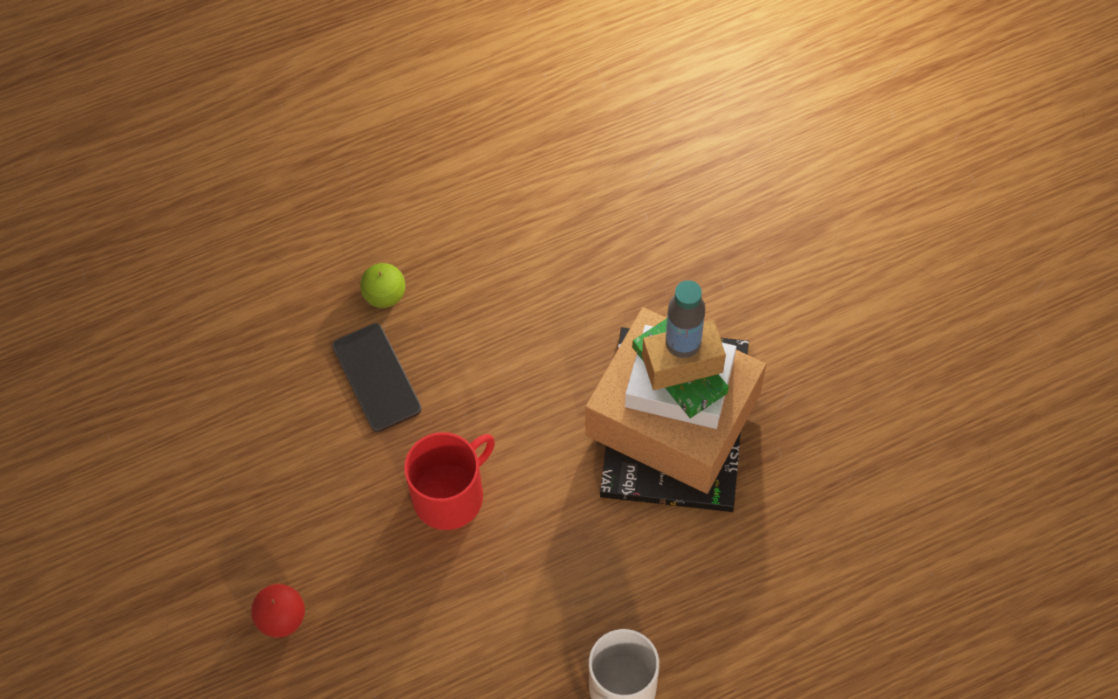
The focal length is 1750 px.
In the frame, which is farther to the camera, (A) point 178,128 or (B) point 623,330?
(A) point 178,128

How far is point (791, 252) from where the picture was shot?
238.8 cm

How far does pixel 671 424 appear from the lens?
7.076 feet

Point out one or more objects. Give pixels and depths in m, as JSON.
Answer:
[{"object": "box", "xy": [679, 368], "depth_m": 2.072}, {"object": "bottle", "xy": [685, 320], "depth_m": 1.989}]

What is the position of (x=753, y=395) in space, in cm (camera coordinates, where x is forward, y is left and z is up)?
(220.7, -24.4, -5.8)

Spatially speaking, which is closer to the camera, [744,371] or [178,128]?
[744,371]

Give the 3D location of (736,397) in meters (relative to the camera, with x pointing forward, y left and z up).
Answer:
(2.171, -0.220, -0.060)

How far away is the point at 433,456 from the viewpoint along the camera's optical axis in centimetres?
222.3

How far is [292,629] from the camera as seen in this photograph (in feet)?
6.981

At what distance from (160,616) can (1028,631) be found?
106.9cm

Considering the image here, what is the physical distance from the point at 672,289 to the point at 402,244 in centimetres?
37.5

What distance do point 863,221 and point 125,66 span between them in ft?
3.545

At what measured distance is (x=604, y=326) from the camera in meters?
2.343

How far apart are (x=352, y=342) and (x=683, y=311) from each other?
0.543 metres

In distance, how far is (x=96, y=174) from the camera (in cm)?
246.3

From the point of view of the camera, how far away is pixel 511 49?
2546 millimetres

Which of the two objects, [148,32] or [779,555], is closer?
[779,555]

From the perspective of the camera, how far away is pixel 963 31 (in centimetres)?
254.6
